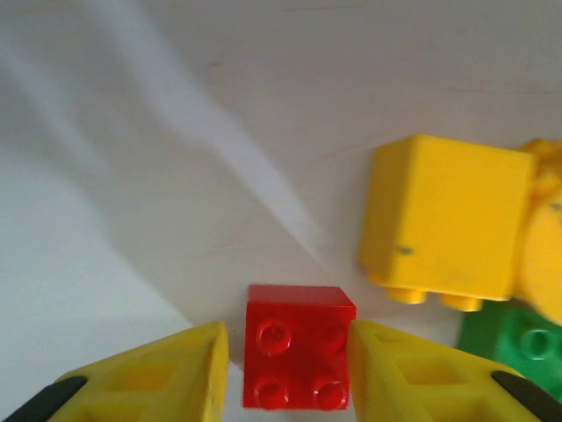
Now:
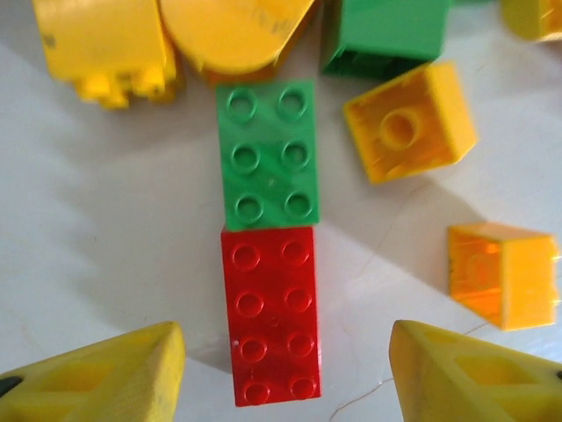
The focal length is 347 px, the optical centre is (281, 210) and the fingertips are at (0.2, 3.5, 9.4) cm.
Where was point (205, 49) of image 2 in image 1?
[550, 302]
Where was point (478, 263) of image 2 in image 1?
out of view
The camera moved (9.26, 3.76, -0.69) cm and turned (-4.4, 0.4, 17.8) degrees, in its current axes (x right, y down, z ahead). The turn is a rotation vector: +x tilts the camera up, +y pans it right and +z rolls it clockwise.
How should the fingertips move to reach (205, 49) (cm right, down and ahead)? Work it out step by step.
In image 1: (550, 302)
Lens distortion: small
With the camera's turn undone = (550, 302) rotated by (4.4, -0.4, -17.8) degrees = (555, 190)
Disparity in x = 555 - 205 = 350 px
Pixels from centre = 555 - 281 = 274 px
Depth = (focal length × move right - pixels from centre × move ahead) / disparity = (347 × 9.26 - 274 × (-0.69)) / 350 = (3213.22 - (-189.06)) / 350 = 3402.28 / 350 = 9.7 cm
Right of the camera = (x - centre x) × depth / focal length = (205 - 281) × 9.7 / 347 = -2.1 cm
Down from the camera = (y - centre y) × depth / focal length = (49 - 210) × 9.7 / 347 = -4.5 cm
From the fingertips = (right, down, depth) - fingertips = (-2.1, -4.5, 9.7) - (0.2, 3.5, 9.4) = (-2.3, -8.0, 0.3) cm
Would the fingertips close on that exact spot? no
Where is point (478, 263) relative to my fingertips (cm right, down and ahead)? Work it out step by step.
In image 1: out of view, so can't triangulate
Depth by eye ≈ 12.6 cm
Right of the camera = (x - centre x) × depth / focal length = (478 - 281) × 12.6 / 347 = 7.2 cm
Down from the camera = (y - centre y) × depth / focal length = (263 - 210) × 12.6 / 347 = 1.9 cm
From the fingertips = (right, down, depth) - fingertips = (7.2, 1.9, 12.6) - (0.2, 3.5, 9.4) = (7.0, -1.6, 3.2) cm
Would the fingertips close on that exact spot? no
